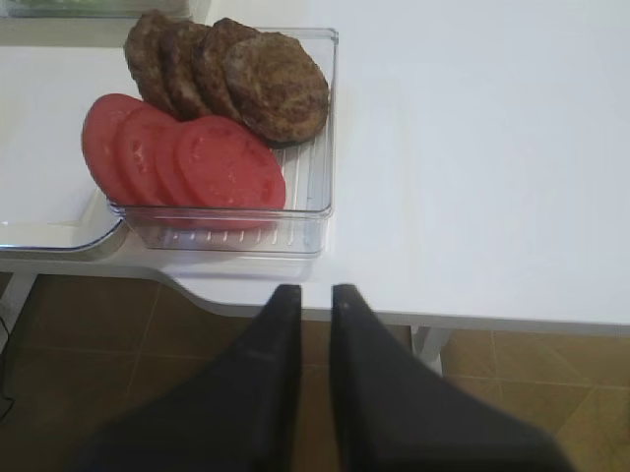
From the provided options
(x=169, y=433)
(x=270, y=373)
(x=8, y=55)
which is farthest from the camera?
(x=8, y=55)

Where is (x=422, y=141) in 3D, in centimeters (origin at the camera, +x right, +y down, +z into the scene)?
(8.3, -6.4, 38.3)

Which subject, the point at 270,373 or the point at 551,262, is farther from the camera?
the point at 551,262

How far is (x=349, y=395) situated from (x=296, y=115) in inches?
12.05

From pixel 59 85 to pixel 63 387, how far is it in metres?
0.913

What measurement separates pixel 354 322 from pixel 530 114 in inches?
14.37

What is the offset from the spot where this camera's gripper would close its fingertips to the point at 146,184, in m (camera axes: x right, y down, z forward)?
(-0.101, -0.047, 0.164)

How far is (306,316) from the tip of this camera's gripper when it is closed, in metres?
0.183

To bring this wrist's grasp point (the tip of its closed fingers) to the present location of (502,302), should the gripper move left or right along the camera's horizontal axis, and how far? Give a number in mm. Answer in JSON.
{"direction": "right", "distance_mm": 114}

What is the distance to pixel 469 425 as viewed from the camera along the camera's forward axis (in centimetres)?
5.8

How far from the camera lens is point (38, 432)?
1.045 meters

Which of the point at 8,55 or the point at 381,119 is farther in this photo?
the point at 8,55

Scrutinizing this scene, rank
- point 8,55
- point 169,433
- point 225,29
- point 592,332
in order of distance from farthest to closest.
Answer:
1. point 8,55
2. point 225,29
3. point 592,332
4. point 169,433

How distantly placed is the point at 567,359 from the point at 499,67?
88.9cm

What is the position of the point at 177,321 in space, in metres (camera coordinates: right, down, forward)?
(-0.348, 0.249, 1.198)

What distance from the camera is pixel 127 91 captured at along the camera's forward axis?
0.416 meters

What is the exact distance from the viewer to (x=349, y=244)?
1.062 feet

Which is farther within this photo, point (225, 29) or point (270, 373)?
point (225, 29)

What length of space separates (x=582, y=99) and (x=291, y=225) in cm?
27.7

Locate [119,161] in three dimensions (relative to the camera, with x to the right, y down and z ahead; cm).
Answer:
(-11.5, -3.5, 28.1)

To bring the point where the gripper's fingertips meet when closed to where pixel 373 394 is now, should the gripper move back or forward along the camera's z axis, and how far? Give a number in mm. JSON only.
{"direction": "back", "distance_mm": 54}

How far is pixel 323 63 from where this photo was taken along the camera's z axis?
404mm

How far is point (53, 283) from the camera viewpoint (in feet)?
4.168

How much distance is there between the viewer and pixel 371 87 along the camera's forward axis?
0.424 m

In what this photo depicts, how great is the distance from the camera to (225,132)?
331 millimetres

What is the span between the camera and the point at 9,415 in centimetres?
106.7

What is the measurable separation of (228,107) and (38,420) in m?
1.043
